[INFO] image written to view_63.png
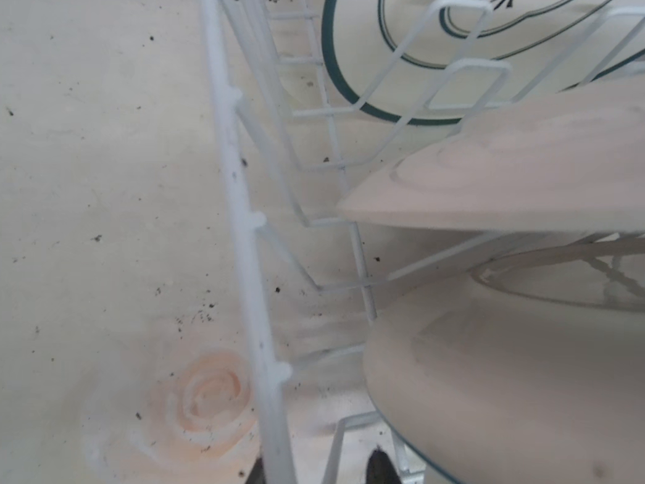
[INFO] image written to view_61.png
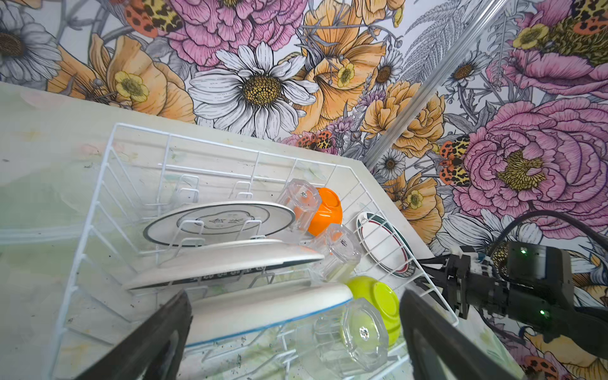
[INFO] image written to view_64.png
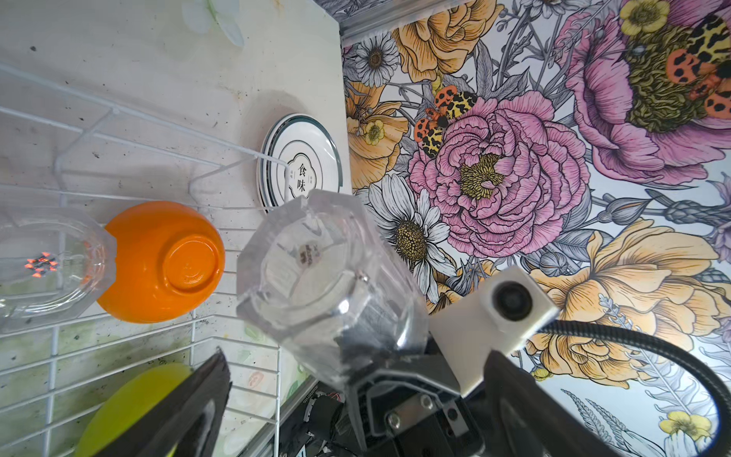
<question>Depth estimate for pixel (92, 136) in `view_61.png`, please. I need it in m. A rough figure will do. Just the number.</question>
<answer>0.38</answer>
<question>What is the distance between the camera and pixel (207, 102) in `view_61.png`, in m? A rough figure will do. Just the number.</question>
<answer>0.54</answer>
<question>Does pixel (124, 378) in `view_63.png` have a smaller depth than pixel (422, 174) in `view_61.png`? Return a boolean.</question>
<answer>true</answer>
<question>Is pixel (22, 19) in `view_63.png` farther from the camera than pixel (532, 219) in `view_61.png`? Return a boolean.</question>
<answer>false</answer>
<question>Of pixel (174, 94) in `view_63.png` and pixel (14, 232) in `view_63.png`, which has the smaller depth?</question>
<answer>pixel (14, 232) in `view_63.png`</answer>
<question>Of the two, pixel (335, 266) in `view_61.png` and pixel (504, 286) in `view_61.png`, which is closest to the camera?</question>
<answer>pixel (335, 266) in `view_61.png`</answer>
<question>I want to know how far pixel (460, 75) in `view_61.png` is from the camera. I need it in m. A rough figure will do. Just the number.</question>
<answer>0.71</answer>
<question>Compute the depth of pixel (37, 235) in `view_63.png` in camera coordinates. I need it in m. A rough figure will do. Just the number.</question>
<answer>0.17</answer>
